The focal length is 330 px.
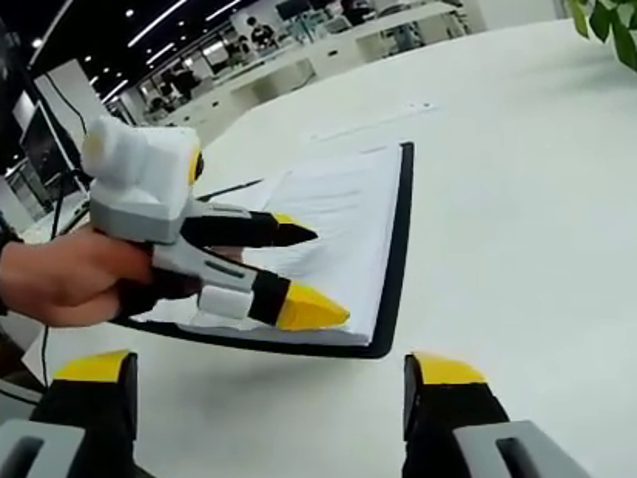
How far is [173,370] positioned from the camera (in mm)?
276

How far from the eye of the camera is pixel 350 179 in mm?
410

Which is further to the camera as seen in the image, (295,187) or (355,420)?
(295,187)

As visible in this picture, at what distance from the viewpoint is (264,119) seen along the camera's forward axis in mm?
966

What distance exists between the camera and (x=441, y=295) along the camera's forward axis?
9.25 inches

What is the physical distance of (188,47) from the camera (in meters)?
4.662

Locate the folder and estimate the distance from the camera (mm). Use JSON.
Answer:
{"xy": [352, 221], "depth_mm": 338}

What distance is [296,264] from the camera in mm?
318

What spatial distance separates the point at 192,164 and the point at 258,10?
6285 millimetres

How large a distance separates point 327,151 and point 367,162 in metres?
0.130

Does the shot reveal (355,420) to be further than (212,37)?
No

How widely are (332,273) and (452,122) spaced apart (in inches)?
12.40

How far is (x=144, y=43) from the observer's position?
168.58 inches

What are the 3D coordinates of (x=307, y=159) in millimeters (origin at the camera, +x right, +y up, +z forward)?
(-17, 135, 545)

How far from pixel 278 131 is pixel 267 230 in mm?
549

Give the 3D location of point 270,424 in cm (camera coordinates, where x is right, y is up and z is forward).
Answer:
(-2.9, -13.2, 20.2)

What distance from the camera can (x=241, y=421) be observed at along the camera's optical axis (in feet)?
0.693

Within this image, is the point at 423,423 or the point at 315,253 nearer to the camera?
the point at 423,423
